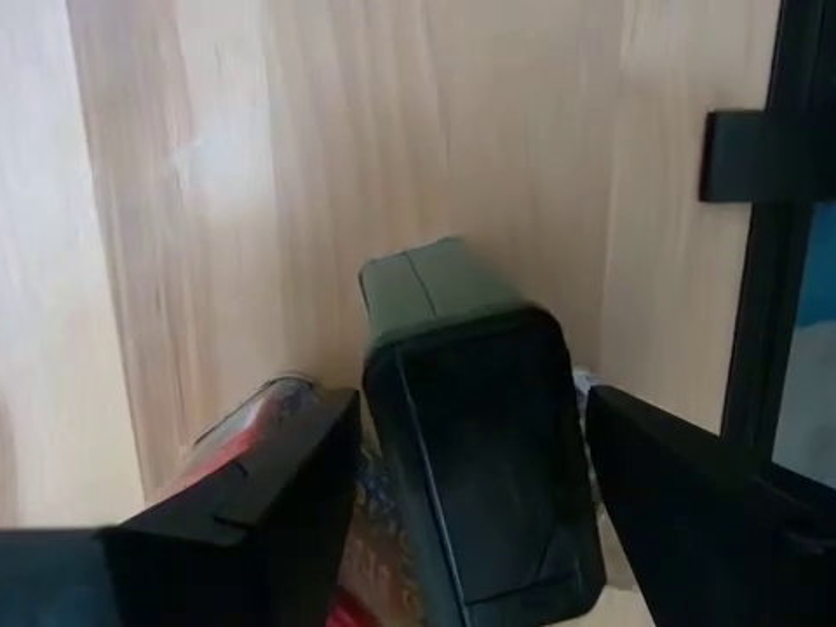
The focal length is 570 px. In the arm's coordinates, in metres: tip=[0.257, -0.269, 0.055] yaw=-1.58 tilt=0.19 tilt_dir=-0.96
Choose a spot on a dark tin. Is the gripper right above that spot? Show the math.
Dark tin: pixel (472, 455)
Going straight down, the gripper lands at: (465, 417)
Gap right in the image ~ -0.004 m
Gap up in the image ~ 0.004 m
Image right, in the arm's axes = (cos(yaw), sin(yaw)) = (cos(-1.58), sin(-1.58)) = (-0.009, -1.000)
Image up, in the arm's axes = (-sin(yaw), cos(yaw)) = (1.000, -0.009)
Move = gap right * image right + gap up * image up = -0.004 * (-0.009, -1.000) + 0.004 * (1.000, -0.009) = (0.004, 0.004) m
Target = tip + move = (0.257, -0.269) + (0.004, 0.004) = (0.261, -0.265) m
Length of the move = sqrt(0.004**2 + 0.004**2) = 0.006 m
Lined up (within 0.02 m)? 0.006 < 0.02, so yes
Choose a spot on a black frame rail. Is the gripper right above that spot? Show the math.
Black frame rail: pixel (758, 262)
Going straight down, the gripper lands at: (465, 417)
Gap right in the image ~ 0.102 m
Gap up in the image ~ 0.021 m
Image right, in the arm's axes = (cos(yaw), sin(yaw)) = (cos(-1.58), sin(-1.58)) = (-0.009, -1.000)
Image up, in the arm's axes = (-sin(yaw), cos(yaw)) = (1.000, -0.009)
Move = gap right * image right + gap up * image up = 0.102 * (-0.009, -1.000) + 0.021 * (1.000, -0.009) = (0.020, -0.102) m
Target = tip + move = (0.257, -0.269) + (0.020, -0.102) = (0.277, -0.371) m
Length of the move = sqrt(0.020**2 + (-0.102)**2) = 0.104 m
Lined up (within 0.02 m)? 0.104 >= 0.02, so no
